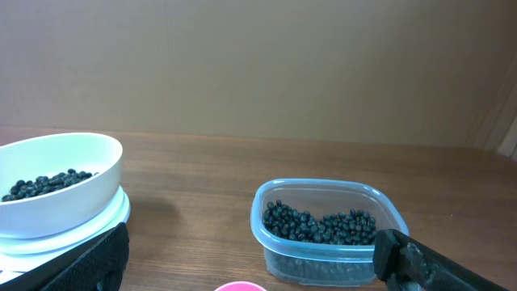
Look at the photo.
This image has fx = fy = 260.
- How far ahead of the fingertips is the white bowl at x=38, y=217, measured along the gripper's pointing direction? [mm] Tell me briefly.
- That'd be 129 mm.
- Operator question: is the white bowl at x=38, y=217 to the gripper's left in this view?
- yes
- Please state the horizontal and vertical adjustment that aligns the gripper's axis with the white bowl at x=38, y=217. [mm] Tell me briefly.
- Move 214 mm left and 99 mm down.
